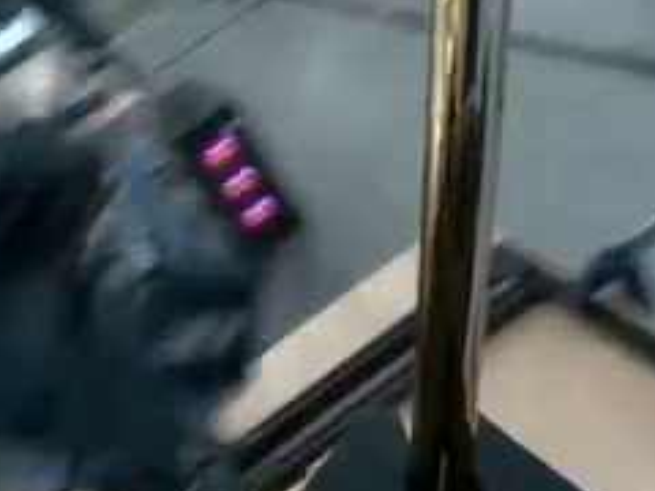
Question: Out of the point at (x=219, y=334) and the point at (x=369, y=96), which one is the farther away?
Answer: point at (x=369, y=96)

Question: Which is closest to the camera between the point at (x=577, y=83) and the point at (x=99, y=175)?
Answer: point at (x=99, y=175)

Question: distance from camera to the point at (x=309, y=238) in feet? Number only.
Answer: 9.3

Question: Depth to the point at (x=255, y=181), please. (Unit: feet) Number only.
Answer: 9.2

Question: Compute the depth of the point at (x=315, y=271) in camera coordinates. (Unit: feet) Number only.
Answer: 8.8

